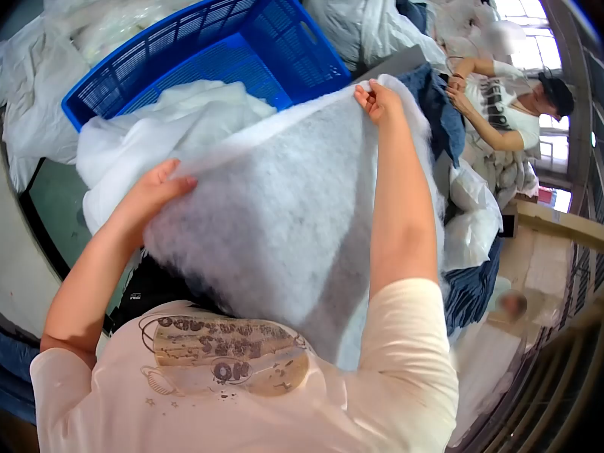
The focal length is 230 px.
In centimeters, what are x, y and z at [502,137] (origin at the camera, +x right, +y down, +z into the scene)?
(89.9, -39.8, 67.8)

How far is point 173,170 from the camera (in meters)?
0.263

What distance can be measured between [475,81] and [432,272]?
113.3 centimetres

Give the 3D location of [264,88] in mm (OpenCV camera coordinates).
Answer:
(-218, -831, 1195)

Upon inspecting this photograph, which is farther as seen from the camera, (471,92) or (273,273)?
(471,92)

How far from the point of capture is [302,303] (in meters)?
0.326

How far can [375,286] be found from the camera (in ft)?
0.946

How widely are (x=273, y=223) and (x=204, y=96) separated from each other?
93.2cm

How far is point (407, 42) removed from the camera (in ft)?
2.495

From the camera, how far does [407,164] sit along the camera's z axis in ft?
1.067

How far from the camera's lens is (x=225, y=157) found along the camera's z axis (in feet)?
0.916

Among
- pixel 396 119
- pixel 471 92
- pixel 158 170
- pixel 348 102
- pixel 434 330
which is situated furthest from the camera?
pixel 471 92

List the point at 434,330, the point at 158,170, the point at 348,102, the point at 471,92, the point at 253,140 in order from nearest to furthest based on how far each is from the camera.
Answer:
the point at 434,330 → the point at 158,170 → the point at 253,140 → the point at 348,102 → the point at 471,92

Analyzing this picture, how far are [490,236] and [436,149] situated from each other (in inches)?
17.74

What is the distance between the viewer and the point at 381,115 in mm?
380

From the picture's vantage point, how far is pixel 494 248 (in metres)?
0.935

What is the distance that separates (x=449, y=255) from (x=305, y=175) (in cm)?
87.6

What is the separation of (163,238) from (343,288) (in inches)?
11.51

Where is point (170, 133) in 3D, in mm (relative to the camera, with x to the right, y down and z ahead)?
(-384, -278, 562)

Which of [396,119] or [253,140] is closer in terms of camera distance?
[253,140]

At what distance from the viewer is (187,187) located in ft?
0.844

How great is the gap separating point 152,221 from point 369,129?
0.445 meters

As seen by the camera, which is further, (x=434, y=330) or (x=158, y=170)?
(x=158, y=170)
